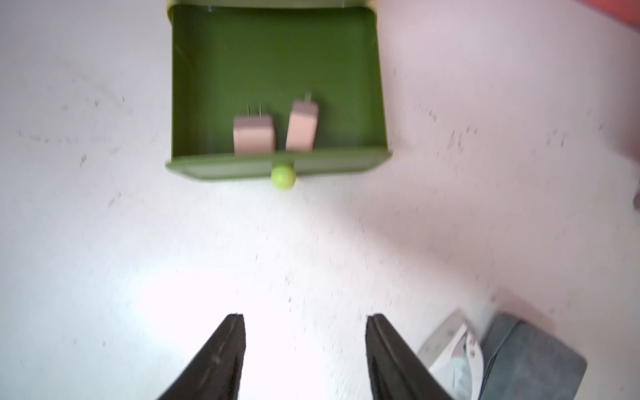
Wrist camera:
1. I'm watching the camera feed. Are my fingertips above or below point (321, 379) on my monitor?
Above.
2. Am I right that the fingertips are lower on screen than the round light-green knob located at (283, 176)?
Yes.
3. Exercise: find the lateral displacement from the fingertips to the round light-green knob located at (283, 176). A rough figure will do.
0.03 m left.
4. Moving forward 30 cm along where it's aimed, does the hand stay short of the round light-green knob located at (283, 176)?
No.
